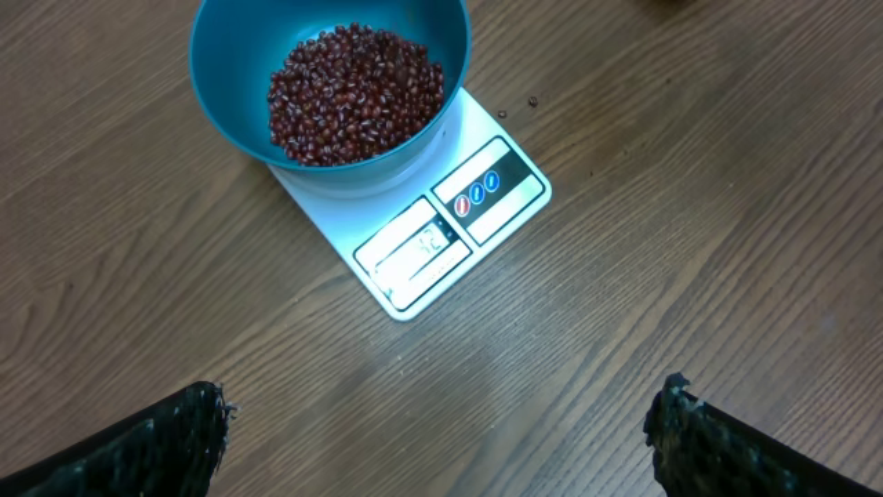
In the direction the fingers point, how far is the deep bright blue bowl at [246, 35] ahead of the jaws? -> Approximately 26.5cm.
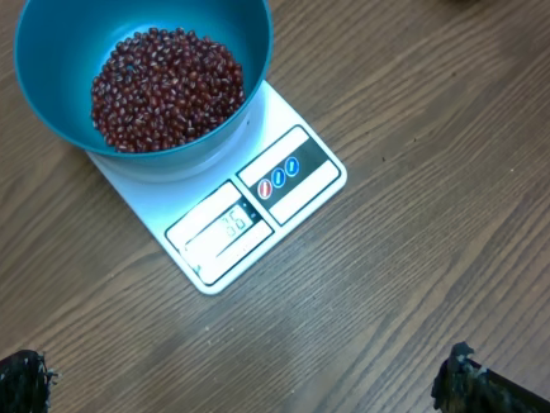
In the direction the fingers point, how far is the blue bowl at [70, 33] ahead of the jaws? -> Approximately 26.7cm.
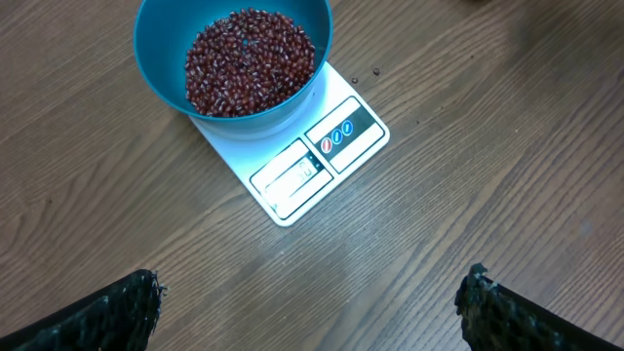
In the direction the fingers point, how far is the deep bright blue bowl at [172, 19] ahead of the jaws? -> Approximately 26.3cm.
